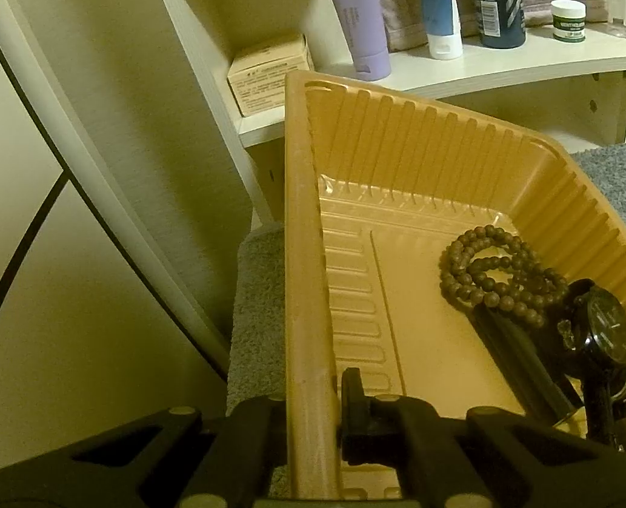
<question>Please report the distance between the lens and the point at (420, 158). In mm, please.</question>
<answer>287 mm</answer>
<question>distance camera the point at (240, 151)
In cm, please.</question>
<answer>32.8 cm</answer>
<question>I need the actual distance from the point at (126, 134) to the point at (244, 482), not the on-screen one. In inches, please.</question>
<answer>16.3 in</answer>
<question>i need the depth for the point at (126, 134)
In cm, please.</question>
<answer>40.7 cm</answer>
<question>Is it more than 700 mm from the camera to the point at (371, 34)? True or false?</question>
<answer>false</answer>
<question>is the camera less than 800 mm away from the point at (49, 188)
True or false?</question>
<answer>true</answer>
